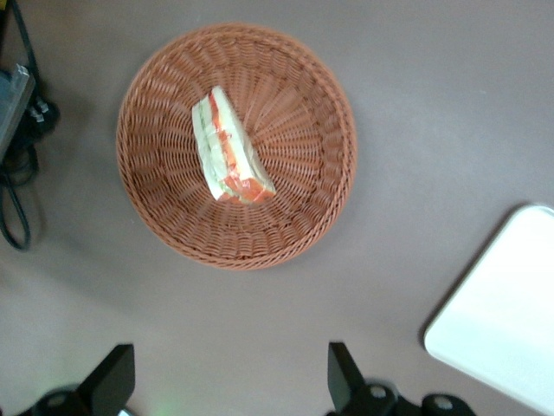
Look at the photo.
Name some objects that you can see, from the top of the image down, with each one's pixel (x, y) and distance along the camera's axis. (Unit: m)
1. brown wicker basket: [299, 119], 0.431 m
2. wrapped sandwich: [233, 170], 0.360 m
3. white rectangular tray: [497, 328], 0.499 m

